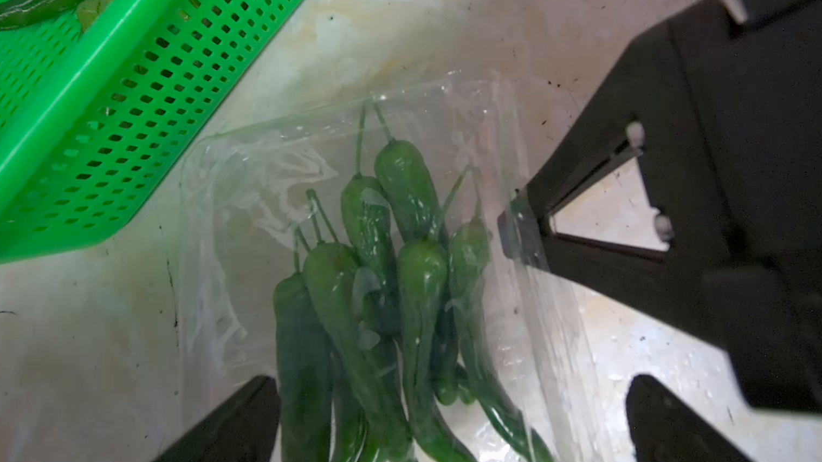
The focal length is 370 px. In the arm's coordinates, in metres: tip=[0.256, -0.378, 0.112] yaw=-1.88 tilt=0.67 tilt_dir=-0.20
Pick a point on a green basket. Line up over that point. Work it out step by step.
Green basket: at (62, 118)
Where the gripper would land: (466, 329)
Gap right in the picture ≈ -0.138 m
Gap up in the picture ≈ 0.080 m
Picture right, in the arm's axes = (cos(yaw), sin(yaw)) = (cos(-1.88), sin(-1.88)) = (-0.304, -0.953)
Picture up, in the arm's axes = (-sin(yaw), cos(yaw)) = (0.953, -0.304)
Move = gap right · picture right + gap up · picture up = -0.138 · (-0.304, -0.953) + 0.080 · (0.953, -0.304) = (0.118, 0.107) m
New position = tip + move = (0.256, -0.378) + (0.118, 0.107) = (0.374, -0.271) m
Distance to move = √(0.118² + 0.107²) = 0.159 m
Lined up already (within 0.02 m)? 0.159 ≥ 0.02, so no
